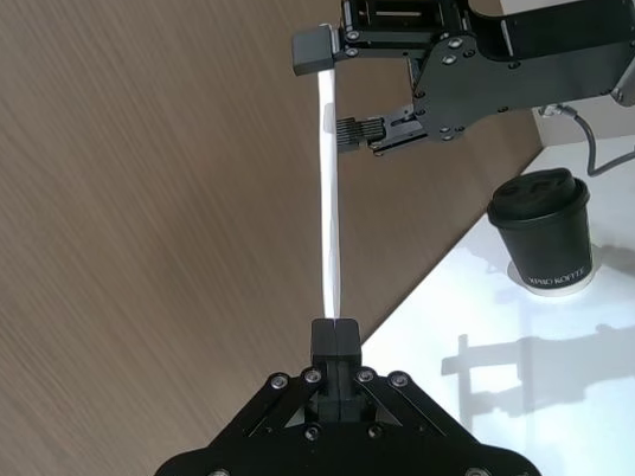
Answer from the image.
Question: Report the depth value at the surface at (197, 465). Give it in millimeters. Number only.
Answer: 114

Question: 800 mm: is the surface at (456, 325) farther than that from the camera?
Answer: no

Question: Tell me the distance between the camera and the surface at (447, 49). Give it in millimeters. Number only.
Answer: 189

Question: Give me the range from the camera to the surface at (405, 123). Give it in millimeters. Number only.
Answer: 268

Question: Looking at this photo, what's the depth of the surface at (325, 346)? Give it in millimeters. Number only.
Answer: 162

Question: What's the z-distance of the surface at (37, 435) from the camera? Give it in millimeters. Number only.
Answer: 323

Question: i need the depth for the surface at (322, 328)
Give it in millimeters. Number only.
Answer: 167

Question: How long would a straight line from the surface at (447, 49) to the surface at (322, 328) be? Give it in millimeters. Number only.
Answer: 123

